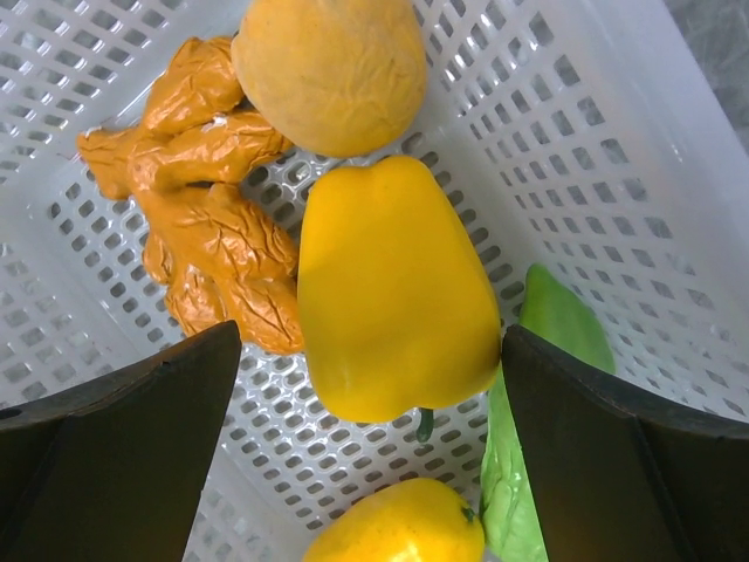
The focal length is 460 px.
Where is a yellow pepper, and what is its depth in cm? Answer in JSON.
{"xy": [399, 310], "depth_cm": 13.9}
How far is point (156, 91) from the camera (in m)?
0.179
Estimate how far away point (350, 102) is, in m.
0.137
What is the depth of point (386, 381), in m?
0.141
